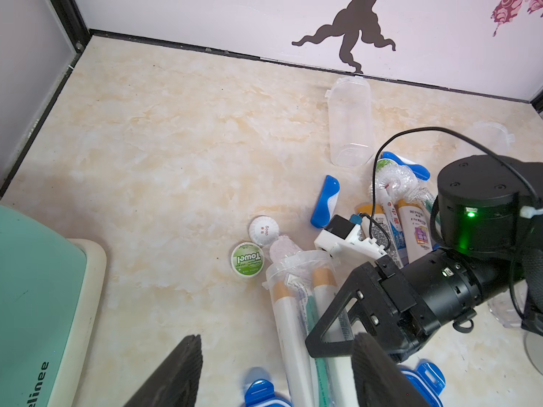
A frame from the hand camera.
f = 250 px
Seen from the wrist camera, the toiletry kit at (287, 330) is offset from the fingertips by 0.5 inches to the right.
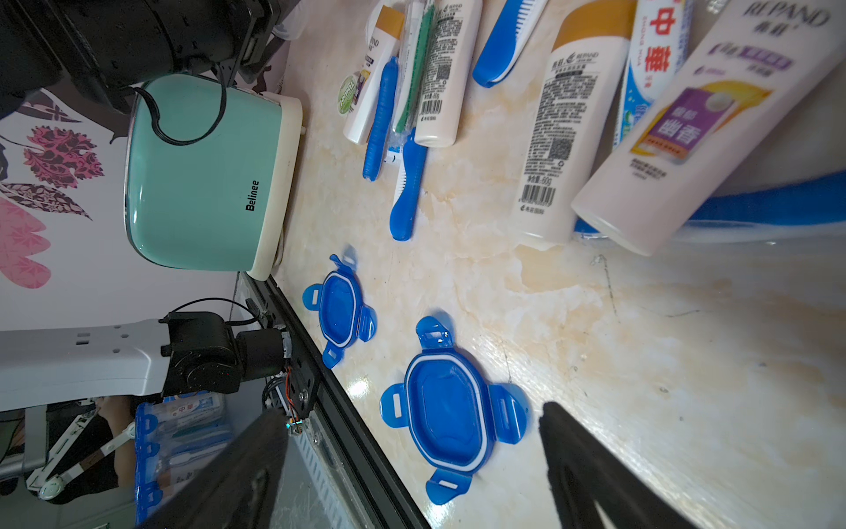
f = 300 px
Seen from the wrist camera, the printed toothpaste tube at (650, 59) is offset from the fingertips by 4.4 inches to the right.
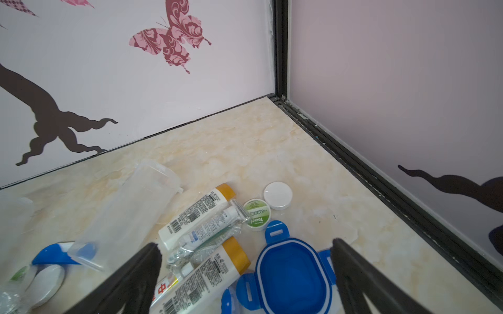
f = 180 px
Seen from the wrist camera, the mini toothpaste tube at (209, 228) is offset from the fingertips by 2.0 inches to the left.
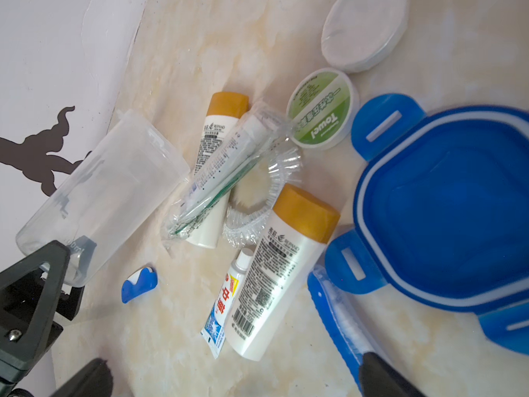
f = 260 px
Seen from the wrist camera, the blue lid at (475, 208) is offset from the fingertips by 4.4 inches to the right.
